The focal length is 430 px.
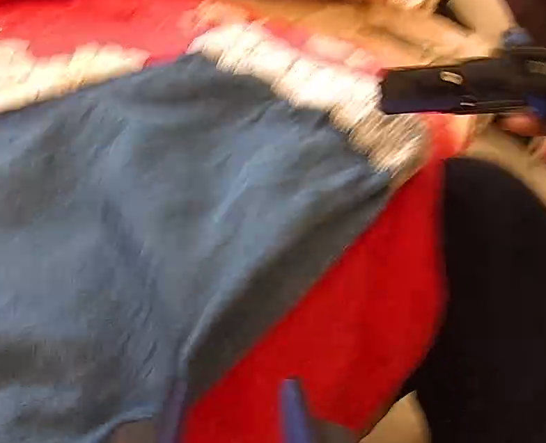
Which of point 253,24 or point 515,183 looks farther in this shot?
point 253,24

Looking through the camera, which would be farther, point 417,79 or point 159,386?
point 417,79

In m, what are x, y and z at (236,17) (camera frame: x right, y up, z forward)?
(-0.039, 0.254, 0.488)

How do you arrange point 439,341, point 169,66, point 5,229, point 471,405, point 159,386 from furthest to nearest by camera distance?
point 169,66 → point 439,341 → point 471,405 → point 5,229 → point 159,386

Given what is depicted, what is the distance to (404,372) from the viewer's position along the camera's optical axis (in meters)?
0.25

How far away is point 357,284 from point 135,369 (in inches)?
5.05

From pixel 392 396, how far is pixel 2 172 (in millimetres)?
263

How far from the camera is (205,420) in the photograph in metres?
0.14

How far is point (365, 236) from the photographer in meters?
0.24

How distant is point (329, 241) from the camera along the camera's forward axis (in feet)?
0.69

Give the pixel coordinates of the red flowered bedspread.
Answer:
(329,289)

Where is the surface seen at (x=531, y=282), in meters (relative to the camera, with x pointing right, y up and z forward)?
(0.182, -0.035, 0.259)

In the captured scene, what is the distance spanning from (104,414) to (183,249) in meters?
0.07

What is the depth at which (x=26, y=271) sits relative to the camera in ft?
0.48

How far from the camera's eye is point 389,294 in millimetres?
241

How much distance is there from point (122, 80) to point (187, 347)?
8.72 inches

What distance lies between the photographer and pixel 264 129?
26.1cm

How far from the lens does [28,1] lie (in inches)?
17.82
